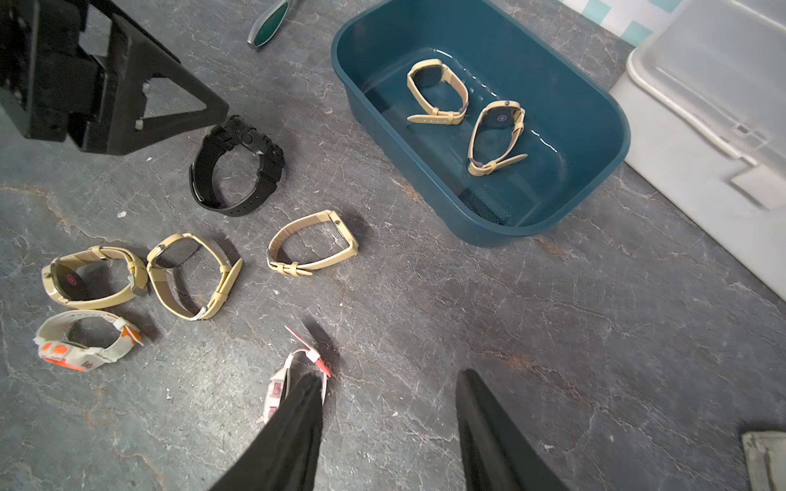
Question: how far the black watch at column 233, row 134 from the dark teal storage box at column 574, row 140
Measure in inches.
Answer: About 12.2 inches

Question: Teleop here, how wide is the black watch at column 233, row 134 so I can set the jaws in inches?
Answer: About 3.0 inches

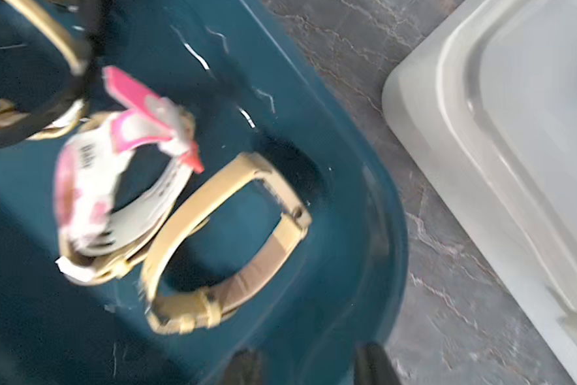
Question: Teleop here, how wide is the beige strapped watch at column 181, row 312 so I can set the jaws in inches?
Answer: About 2.9 inches

